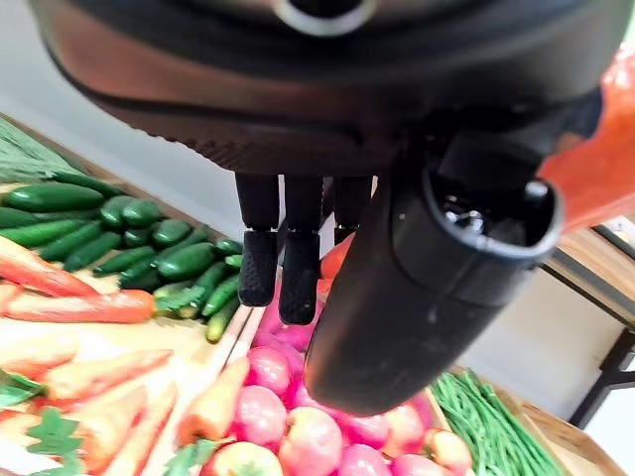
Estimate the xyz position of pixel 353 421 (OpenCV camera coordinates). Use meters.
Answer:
(0.027, 0.224, 0.394)

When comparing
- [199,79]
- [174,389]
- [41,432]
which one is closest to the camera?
[199,79]

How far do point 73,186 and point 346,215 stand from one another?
0.579m

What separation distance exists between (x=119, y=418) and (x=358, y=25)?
1.088 feet

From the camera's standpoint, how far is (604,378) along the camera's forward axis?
3.436ft

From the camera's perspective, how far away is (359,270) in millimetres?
68

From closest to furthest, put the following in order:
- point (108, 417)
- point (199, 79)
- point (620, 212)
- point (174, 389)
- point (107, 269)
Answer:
1. point (199, 79)
2. point (620, 212)
3. point (108, 417)
4. point (174, 389)
5. point (107, 269)

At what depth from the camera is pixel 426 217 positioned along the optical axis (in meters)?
0.054

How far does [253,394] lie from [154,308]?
0.197 metres

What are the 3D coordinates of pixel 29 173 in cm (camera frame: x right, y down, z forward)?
(-48.5, -12.3, 47.6)

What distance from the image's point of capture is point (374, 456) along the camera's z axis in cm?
33.9

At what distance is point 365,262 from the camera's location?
0.067 metres

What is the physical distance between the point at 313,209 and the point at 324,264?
0.027 metres

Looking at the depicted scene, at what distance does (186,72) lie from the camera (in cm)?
4.5

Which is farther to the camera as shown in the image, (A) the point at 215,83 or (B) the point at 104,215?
(B) the point at 104,215

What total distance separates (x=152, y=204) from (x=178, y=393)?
15.76 inches

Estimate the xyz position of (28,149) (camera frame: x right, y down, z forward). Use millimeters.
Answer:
(-599, -198, 585)

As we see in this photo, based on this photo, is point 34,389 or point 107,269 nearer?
point 34,389

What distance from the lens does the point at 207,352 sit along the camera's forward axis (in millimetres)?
398

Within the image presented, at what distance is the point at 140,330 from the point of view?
0.385 m

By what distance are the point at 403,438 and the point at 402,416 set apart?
0.028 m

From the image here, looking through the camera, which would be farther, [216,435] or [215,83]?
[216,435]

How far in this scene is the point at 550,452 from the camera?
56.9 centimetres
